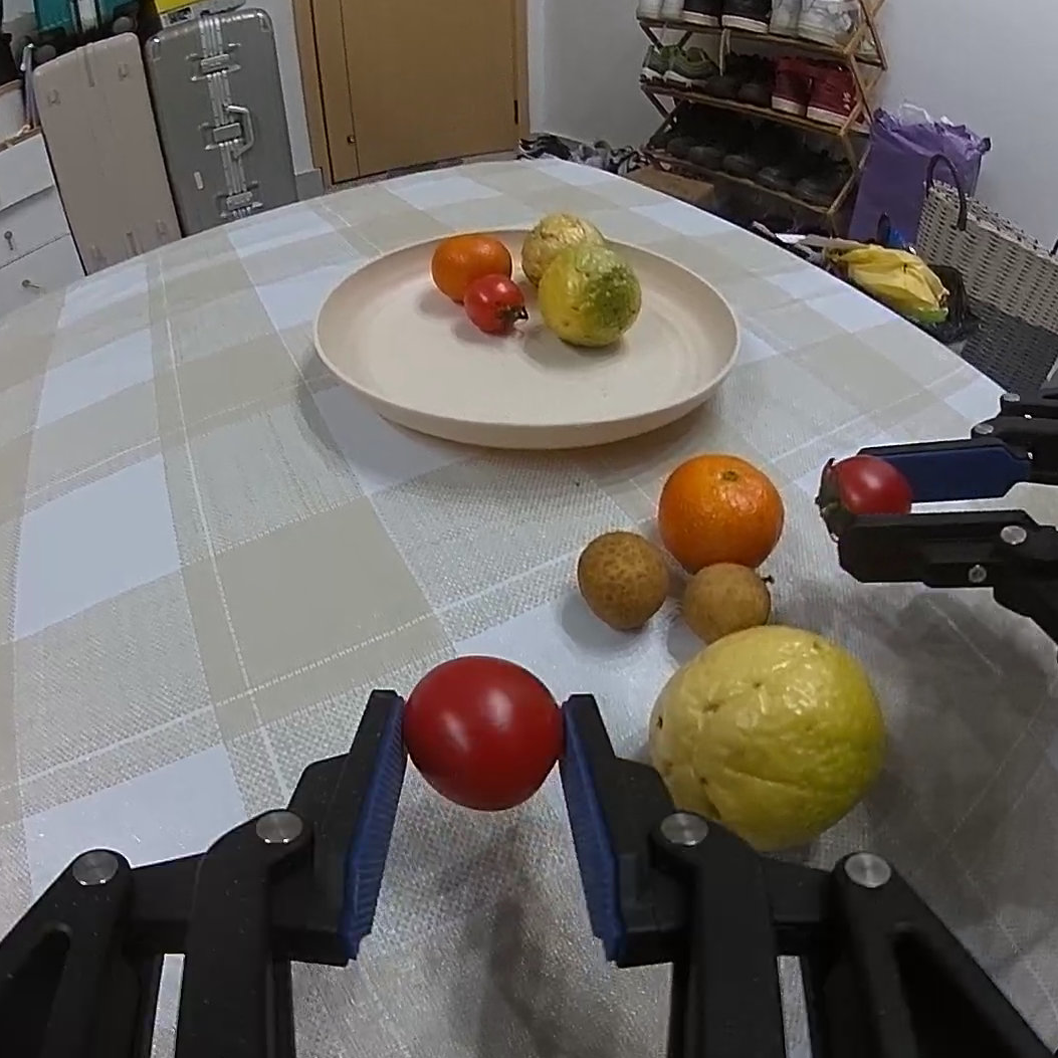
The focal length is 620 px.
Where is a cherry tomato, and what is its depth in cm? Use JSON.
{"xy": [483, 728], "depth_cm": 11.0}
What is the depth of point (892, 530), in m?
0.166
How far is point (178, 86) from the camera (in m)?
1.319
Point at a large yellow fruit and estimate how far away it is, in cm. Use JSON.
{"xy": [768, 728], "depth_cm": 12.9}
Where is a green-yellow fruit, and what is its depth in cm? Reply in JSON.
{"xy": [589, 293], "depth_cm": 30.1}
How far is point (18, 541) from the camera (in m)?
0.254
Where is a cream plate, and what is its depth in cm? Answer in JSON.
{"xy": [388, 335], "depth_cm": 34.7}
